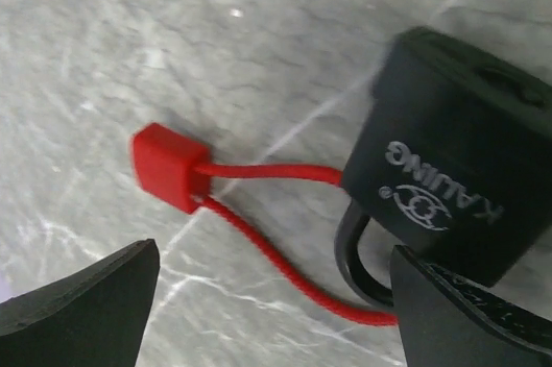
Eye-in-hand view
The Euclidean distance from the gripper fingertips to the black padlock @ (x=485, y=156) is 0.07 m.
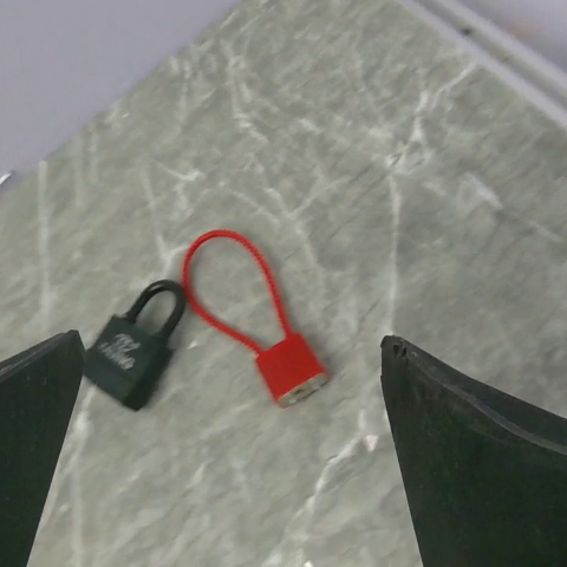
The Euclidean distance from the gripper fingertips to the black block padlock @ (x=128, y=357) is 0.21 m.
